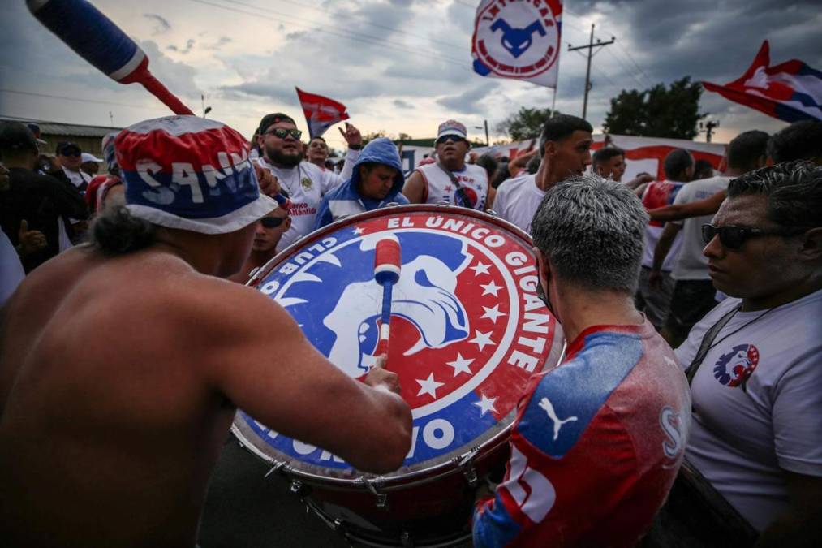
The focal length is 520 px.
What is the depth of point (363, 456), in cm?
74.2
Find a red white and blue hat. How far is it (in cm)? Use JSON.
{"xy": [189, 175], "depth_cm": 83.2}
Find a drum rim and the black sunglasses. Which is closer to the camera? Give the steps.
Drum rim: pixel (445, 463), depth ≈ 91.6 cm
Black sunglasses: pixel (744, 234), depth ≈ 106.3 cm
Depths: 91.6 < 106.3
Answer: drum rim
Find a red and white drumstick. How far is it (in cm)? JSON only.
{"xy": [387, 282], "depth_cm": 116.9}
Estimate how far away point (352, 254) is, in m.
1.304
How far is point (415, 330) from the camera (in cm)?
112.0
